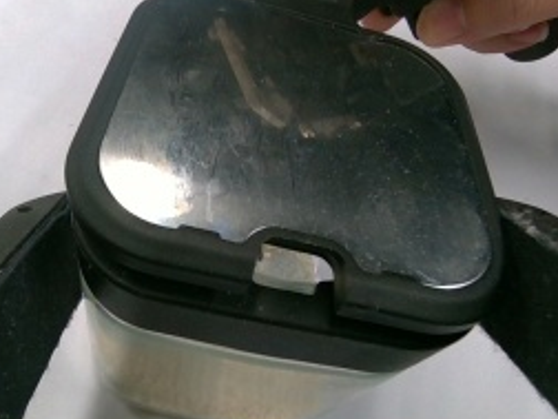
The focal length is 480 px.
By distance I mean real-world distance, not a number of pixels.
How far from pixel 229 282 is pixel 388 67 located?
0.06m

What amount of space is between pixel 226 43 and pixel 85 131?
0.03 m

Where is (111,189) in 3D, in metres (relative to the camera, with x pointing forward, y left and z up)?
(0.070, 0.025, 0.003)

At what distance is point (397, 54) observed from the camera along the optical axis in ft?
0.34

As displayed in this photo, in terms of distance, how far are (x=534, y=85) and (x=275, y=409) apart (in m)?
0.25

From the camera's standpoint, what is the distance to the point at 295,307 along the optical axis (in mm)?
76

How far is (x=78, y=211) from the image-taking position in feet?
0.23

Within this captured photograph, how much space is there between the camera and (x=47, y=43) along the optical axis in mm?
205

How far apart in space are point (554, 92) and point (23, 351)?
31.0cm

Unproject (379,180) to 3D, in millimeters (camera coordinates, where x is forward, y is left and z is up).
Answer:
(84, -17, 5)

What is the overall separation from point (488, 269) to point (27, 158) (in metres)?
0.16

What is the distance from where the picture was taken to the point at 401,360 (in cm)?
8.2

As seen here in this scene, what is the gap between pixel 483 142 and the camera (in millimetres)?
251

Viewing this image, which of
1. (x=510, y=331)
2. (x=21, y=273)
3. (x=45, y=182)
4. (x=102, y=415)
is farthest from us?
(x=45, y=182)

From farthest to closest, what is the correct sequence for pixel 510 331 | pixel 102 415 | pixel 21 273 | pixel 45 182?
1. pixel 45 182
2. pixel 102 415
3. pixel 510 331
4. pixel 21 273

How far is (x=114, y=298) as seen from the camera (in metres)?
0.07

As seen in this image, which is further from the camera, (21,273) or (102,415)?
(102,415)

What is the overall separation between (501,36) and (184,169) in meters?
0.16

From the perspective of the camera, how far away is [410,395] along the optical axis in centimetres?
16.7

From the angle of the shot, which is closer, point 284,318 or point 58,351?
point 284,318

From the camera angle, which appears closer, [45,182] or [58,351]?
[58,351]

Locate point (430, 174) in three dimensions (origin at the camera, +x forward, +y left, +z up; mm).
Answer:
(88, -26, 6)

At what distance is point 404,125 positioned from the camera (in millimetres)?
93
